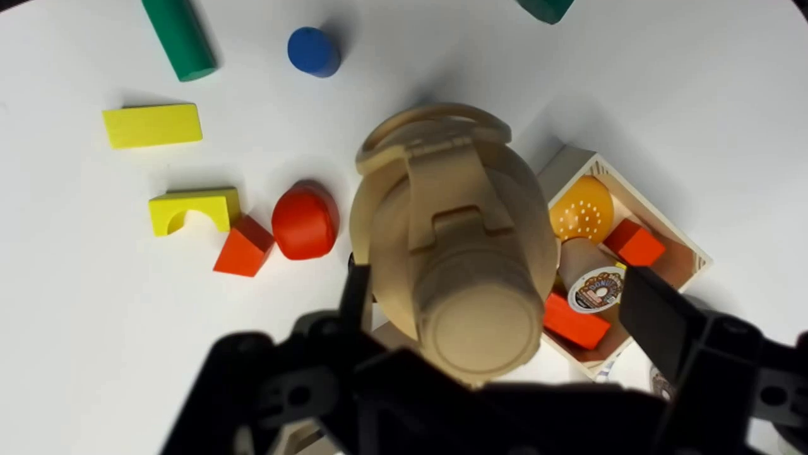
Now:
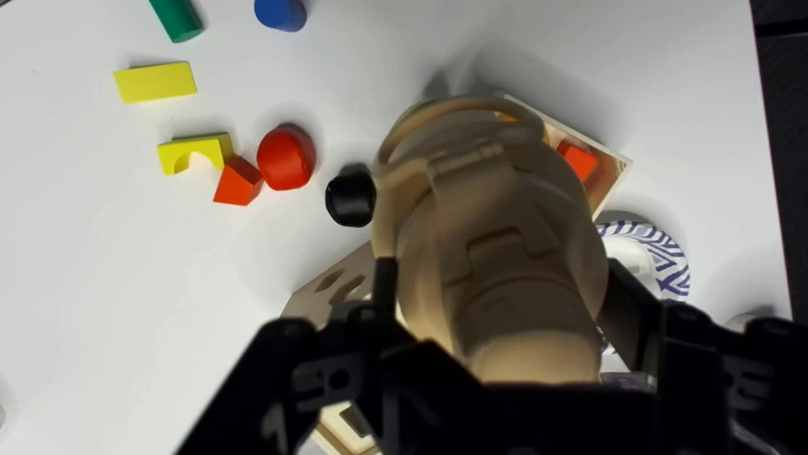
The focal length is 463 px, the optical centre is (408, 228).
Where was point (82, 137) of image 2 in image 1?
[56, 185]
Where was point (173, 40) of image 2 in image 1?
[180, 79]
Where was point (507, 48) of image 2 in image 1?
[569, 108]
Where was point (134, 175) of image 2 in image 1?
[116, 233]
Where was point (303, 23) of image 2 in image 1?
[337, 67]
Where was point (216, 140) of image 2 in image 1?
[222, 197]
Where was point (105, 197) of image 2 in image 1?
[77, 257]
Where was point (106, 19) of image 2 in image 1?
[100, 51]
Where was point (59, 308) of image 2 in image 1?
[4, 389]
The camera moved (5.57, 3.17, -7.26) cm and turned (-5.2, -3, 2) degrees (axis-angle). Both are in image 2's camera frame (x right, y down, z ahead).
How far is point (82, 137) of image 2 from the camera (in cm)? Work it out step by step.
Same point in image 1: (56, 185)
Lens distortion: small
With the camera's turn undone = (56, 185) rotated by (5.2, 3, -2) degrees = (87, 156)
Parallax in y = 156 - 137 = 19 px
Pixels from centre = 156 - 228 = -72 px
Depth = (focal length · move down - pixels from centre · move ahead) / parallax = (463 · 3.17 - (-72) · (-7.26)) / 19 = (1467.71 - 522.72) / 19 = 944.99 / 19 = 49.7 cm
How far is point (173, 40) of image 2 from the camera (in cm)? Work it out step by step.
Same point in image 1: (180, 79)
Lens distortion: small
With the camera's turn undone = (180, 79) rotated by (5.2, 3, -2) degrees = (197, 43)
Parallax in x = 197 - 173 = 24 px
Pixels from centre = 197 - 408 = -211 px
Depth = (focal length · move right - pixels from centre · move ahead) / parallax = (463 · 5.57 - (-211) · (-7.26)) / 24 = (2578.91 - 1531.86) / 24 = 1047.05 / 24 = 43.6 cm
